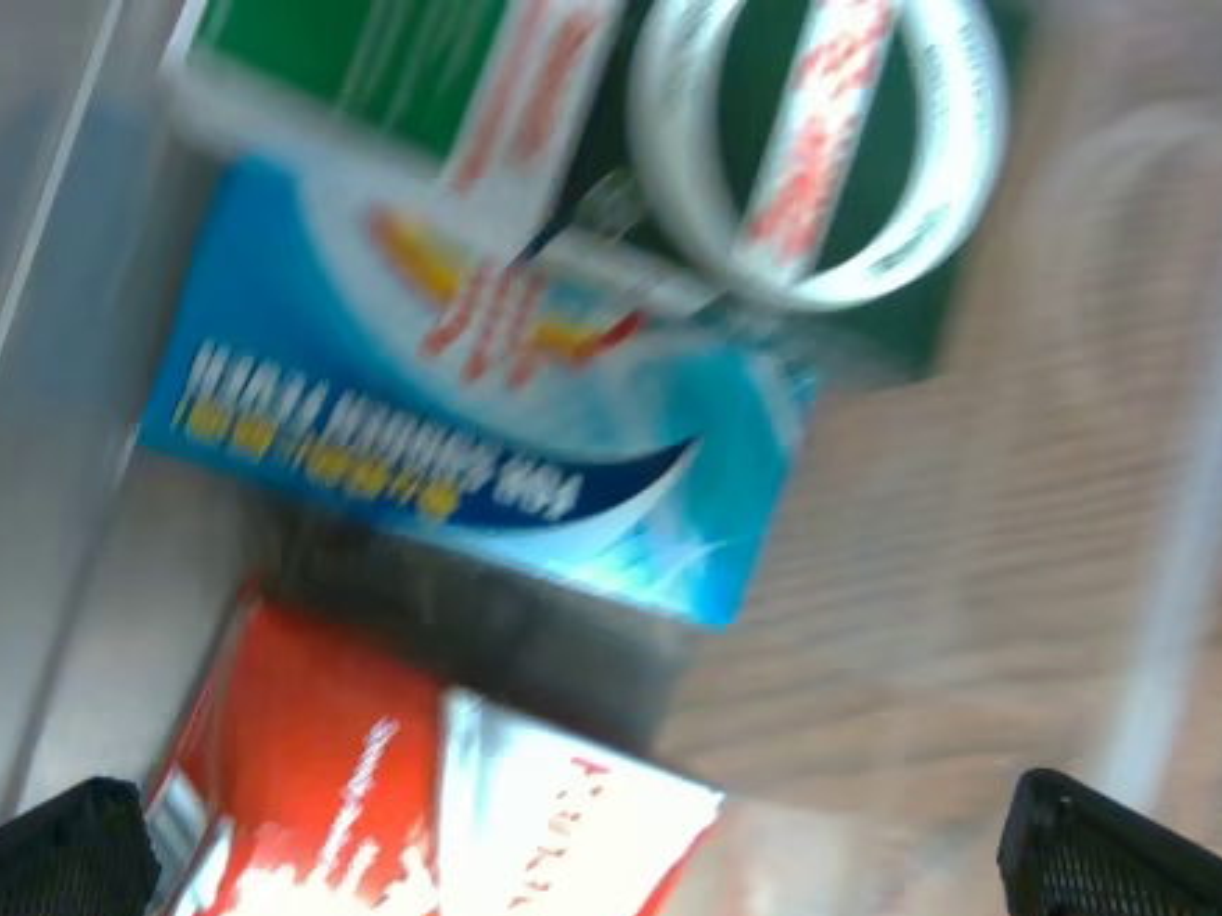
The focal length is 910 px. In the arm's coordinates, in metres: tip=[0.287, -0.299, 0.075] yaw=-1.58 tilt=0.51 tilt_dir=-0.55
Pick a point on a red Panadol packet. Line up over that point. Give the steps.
Red Panadol packet: at (421, 850)
Going straight down, the gripper lands at: (463, 709)
Offset right in the picture ≈ -0.007 m
Offset up in the picture ≈ -0.023 m
Picture right, in the arm's axes = (cos(yaw), sin(yaw)) = (cos(-1.58), sin(-1.58)) = (-0.009, -1.000)
Picture up, in the arm's axes = (-sin(yaw), cos(yaw)) = (1.000, -0.009)
Move = offset right × picture right + offset up × picture up = -0.007 × (-0.009, -1.000) + (-0.023) × (1.000, -0.009) = (-0.023, 0.007) m
New position = tip + move = (0.287, -0.299) + (-0.023, 0.007) = (0.264, -0.292) m
Distance to move = √((-0.023)² + 0.007²) = 0.024 m
Lined up already (within 0.02 m)? 0.024 ≥ 0.02, so no
